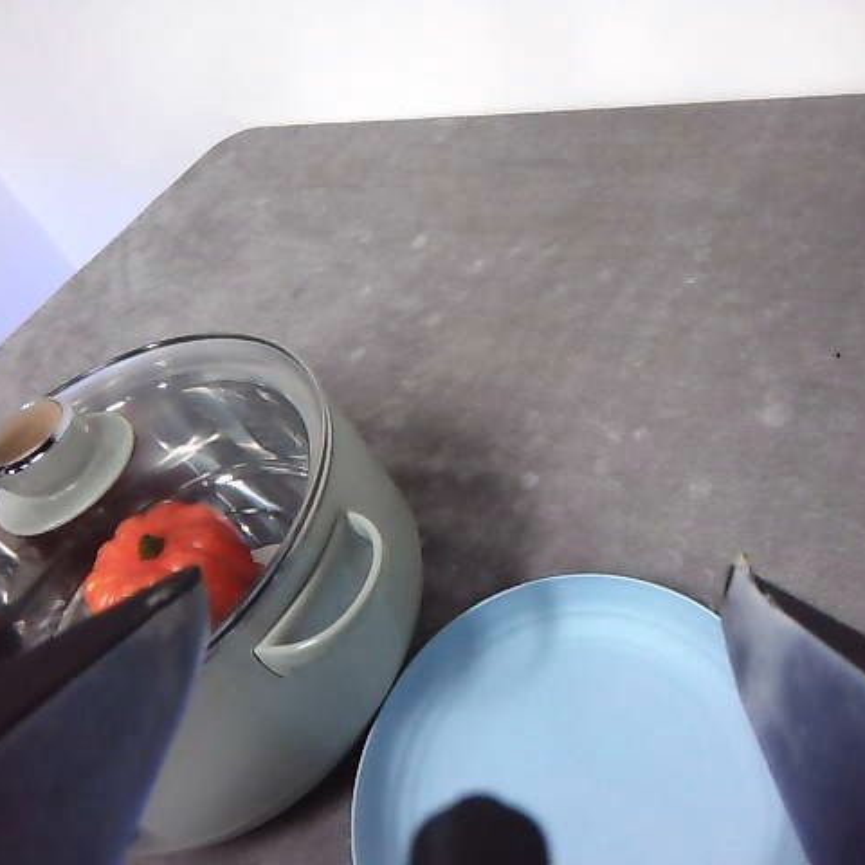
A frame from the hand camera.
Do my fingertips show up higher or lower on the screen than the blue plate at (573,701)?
higher
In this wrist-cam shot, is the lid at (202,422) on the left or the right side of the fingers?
left
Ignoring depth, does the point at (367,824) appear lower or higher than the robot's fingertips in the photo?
lower
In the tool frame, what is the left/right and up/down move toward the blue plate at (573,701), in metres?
right: 0.052 m, then down: 0.193 m
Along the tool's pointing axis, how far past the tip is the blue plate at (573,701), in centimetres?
20.4 cm
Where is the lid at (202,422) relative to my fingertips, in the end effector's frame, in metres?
left: 0.155 m, then down: 0.097 m, then forward: 0.334 m
